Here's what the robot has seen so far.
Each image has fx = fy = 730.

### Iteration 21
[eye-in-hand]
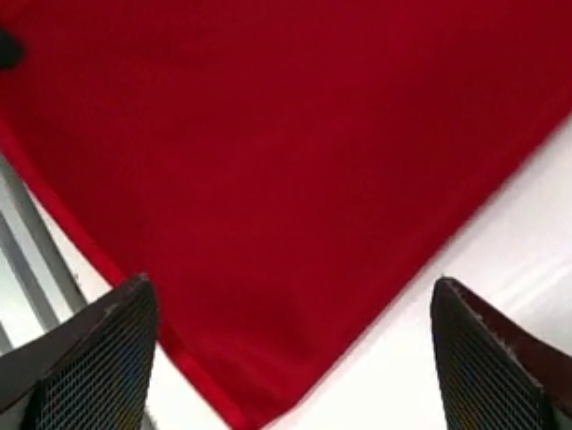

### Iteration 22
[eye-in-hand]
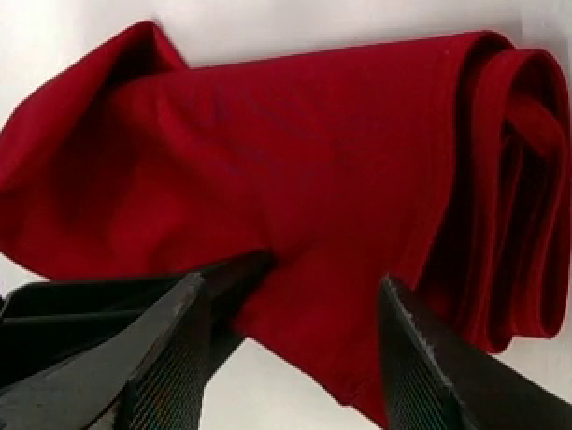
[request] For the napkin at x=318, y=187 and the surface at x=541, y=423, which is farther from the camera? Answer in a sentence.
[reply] Depth comparison of the napkin at x=318, y=187 and the surface at x=541, y=423: the farther is the napkin at x=318, y=187.
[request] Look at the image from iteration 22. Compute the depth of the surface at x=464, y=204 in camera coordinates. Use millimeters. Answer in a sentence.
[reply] The estimated depth of the surface at x=464, y=204 from the camera is 171 millimeters.
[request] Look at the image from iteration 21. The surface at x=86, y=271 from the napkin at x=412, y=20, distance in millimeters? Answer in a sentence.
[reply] A string stretched from the surface at x=86, y=271 to the napkin at x=412, y=20 would measure 193 millimeters.
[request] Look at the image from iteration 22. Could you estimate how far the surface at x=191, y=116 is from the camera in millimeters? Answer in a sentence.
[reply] Seen from the camera, the surface at x=191, y=116 lies at a depth of 247 millimeters.
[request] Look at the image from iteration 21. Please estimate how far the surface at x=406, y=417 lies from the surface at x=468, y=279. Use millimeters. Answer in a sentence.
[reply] The distance separating the surface at x=406, y=417 and the surface at x=468, y=279 is roughly 59 millimeters.
